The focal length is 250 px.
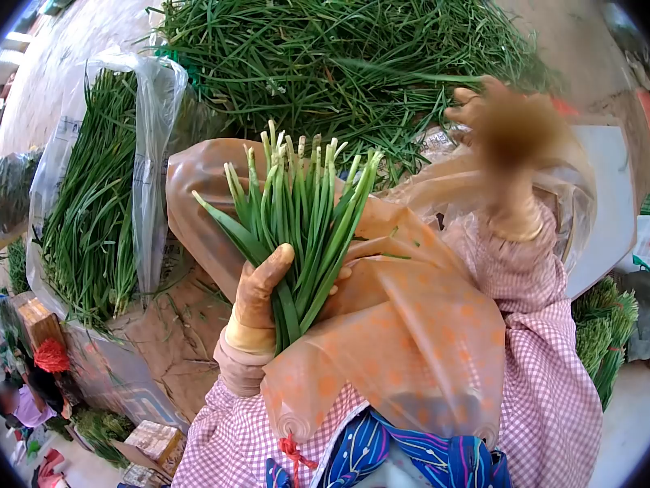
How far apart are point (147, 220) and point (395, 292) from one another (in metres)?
0.391

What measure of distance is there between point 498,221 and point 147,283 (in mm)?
536

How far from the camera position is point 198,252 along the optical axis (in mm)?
273

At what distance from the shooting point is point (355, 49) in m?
0.495

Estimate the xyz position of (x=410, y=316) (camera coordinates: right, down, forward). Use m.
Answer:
(0.070, 0.059, 0.190)

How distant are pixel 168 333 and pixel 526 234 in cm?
102.5

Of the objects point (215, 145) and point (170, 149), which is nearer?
point (215, 145)

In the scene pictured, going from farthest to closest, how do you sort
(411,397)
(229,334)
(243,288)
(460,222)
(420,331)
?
(460,222) > (229,334) > (243,288) > (420,331) > (411,397)

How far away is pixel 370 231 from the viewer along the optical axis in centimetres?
33.8

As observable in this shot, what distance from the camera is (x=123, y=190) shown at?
0.349 m

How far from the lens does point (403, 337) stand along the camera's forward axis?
19.2cm

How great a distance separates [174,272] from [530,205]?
636 millimetres

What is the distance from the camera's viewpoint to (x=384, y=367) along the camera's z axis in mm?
158

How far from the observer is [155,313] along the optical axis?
2.403 feet

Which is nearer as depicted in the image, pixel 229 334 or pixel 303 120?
pixel 229 334

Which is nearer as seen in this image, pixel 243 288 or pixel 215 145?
pixel 243 288

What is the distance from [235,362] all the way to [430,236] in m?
0.294

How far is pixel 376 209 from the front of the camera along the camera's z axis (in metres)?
0.317

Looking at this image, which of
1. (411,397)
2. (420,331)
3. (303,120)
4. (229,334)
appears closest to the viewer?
(411,397)

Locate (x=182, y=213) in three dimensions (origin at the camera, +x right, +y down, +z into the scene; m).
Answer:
(-0.158, -0.035, 0.243)

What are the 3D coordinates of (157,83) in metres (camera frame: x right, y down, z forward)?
(-0.294, -0.285, 0.294)

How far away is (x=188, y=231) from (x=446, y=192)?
41.0 cm

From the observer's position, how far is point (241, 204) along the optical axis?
0.224 m
